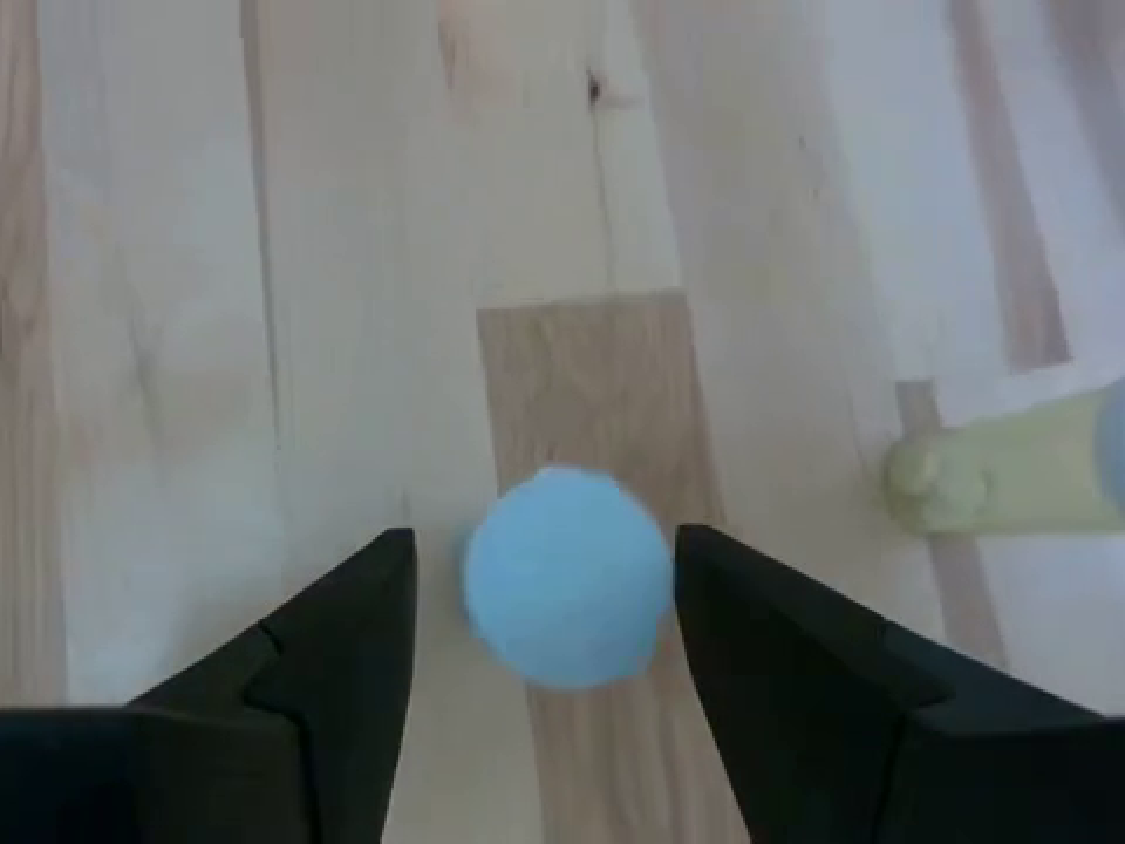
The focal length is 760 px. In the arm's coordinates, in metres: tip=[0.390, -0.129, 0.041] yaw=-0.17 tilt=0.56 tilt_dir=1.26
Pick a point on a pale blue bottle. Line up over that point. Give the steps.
Pale blue bottle: pixel (568, 577)
Going straight down, the gripper lands at: (546, 563)
Gap right in the picture ≈ 0.000 m
Gap up in the picture ≈ -0.002 m
Picture right, in the arm's axes = (cos(yaw), sin(yaw)) = (cos(-0.17), sin(-0.17)) = (0.986, -0.169)
Picture up, in the arm's axes = (-sin(yaw), cos(yaw)) = (0.169, 0.986)
Move = gap right · picture right + gap up · picture up = 0.000 · (0.986, -0.169) + (-0.002) · (0.169, 0.986) = (0.000, -0.002) m
Target = tip + move = (0.390, -0.129) + (0.000, -0.002) = (0.390, -0.131) m
Distance to move = √(0.000² + (-0.002)²) = 0.002 m
Lined up already (within 0.02 m)? 0.002 < 0.02, so yes
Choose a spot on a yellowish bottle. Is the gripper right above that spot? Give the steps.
Yellowish bottle: pixel (1065, 458)
Going straight down, the gripper lands at: (546, 563)
Gap right in the picture ≈ 0.082 m
Gap up in the picture ≈ 0.016 m
Picture right, in the arm's axes = (cos(yaw), sin(yaw)) = (cos(-0.17), sin(-0.17)) = (0.986, -0.169)
Picture up, in the arm's axes = (-sin(yaw), cos(yaw)) = (0.169, 0.986)
Move = gap right · picture right + gap up · picture up = 0.082 · (0.986, -0.169) + 0.016 · (0.169, 0.986) = (0.084, 0.002) m
Target = tip + move = (0.390, -0.129) + (0.084, 0.002) = (0.474, -0.127) m
Distance to move = √(0.084² + 0.002²) = 0.084 m
Lined up (within 0.02 m)? 0.084 ≥ 0.02, so no
